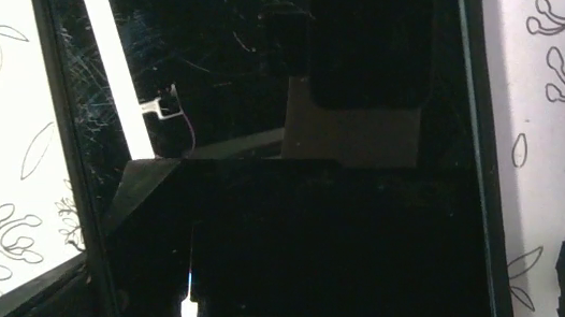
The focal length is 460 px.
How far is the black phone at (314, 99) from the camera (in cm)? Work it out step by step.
True size ≈ 8.6 cm
Edges: (59, 125), (486, 83)
Apparent size = √((486 − 59)² + (125 − 83)²) = 429 px
Distance = focal length × true size ÷ apparent size = 460 × 8.6 ÷ 429 = 9.2 cm
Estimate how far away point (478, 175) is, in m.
0.092
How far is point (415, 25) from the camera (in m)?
0.088
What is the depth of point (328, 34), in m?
0.088
